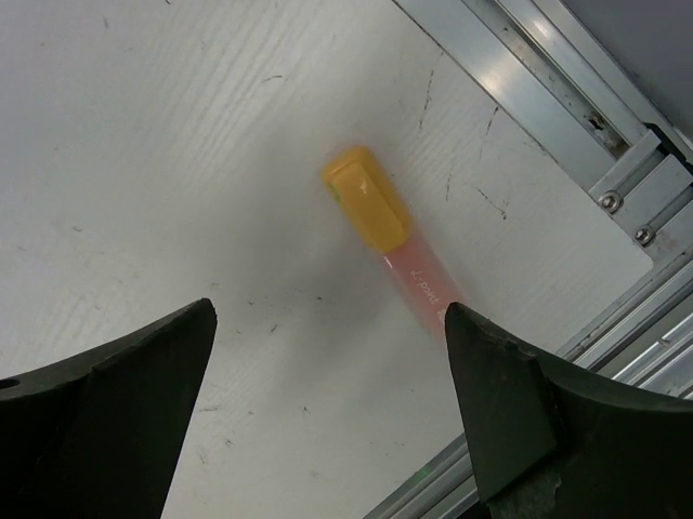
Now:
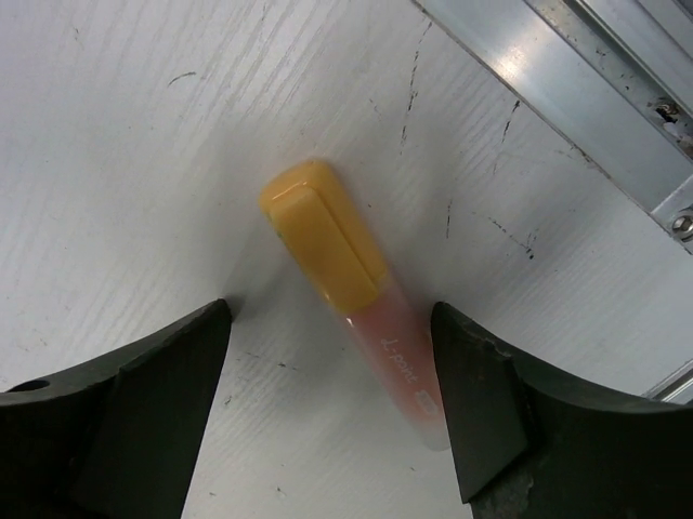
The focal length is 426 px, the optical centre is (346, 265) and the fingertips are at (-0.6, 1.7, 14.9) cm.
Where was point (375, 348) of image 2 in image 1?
[406, 278]
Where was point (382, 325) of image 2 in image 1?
[411, 260]
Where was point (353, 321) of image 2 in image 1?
[389, 258]
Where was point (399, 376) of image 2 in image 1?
[425, 300]
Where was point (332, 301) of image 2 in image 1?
[375, 243]
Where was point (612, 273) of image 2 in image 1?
[561, 232]
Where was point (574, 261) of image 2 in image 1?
[534, 222]
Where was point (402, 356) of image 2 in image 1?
[426, 283]
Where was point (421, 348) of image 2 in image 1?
[440, 277]
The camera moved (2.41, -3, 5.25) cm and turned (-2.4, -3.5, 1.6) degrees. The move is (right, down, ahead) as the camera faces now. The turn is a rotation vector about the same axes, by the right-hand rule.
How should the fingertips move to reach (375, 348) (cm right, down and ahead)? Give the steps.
Match in image 1: (406, 278)
Lens distortion: small
Corrected for the turn = (406, 278) rotated by (2.4, 3.5, -1.6) degrees = (433, 258)
Disparity in y = 258 - 348 = -90 px
Pixels from centre = 258 - 265 = -7 px
Depth = (focal length * move down - pixels from centre * move ahead) / disparity = (426 * (-3) - (-7) * 5.25) / (-90) = (-1278 - (-36.75)) / (-90) = -1241.25 / (-90) = 13.8 cm
Right of the camera = (x - centre x) * depth / focal length = (375 - 346) * 13.8 / 426 = 0.9 cm
Down from the camera = (y - centre y) * depth / focal length = (348 - 265) * 13.8 / 426 = 2.7 cm
From the fingertips = (right, down, depth) - fingertips = (0.9, 2.7, 13.8) - (-0.6, 1.7, 14.9) = (1.5, 1.0, -1.1) cm
Between the fingers? yes
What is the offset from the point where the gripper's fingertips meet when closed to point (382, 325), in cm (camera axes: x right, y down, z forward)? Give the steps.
Match in image 1: (411, 260)
Lens distortion: small
Corrected for the turn = (411, 260) rotated by (2.4, 3.5, -1.6) degrees = (438, 240)
Disparity in y = 240 - 325 = -85 px
Pixels from centre = 240 - 265 = -25 px
Depth = (focal length * move down - pixels from centre * move ahead) / disparity = (426 * (-3) - (-25) * 5.25) / (-85) = (-1278 - (-131.25)) / (-85) = -1146.75 / (-85) = 13.5 cm
Right of the camera = (x - centre x) * depth / focal length = (382 - 346) * 13.5 / 426 = 1.1 cm
Down from the camera = (y - centre y) * depth / focal length = (325 - 265) * 13.5 / 426 = 1.9 cm
From the fingertips = (right, down, depth) - fingertips = (1.1, 1.9, 13.5) - (-0.6, 1.7, 14.9) = (1.7, 0.2, -1.4) cm
Between the fingers? yes
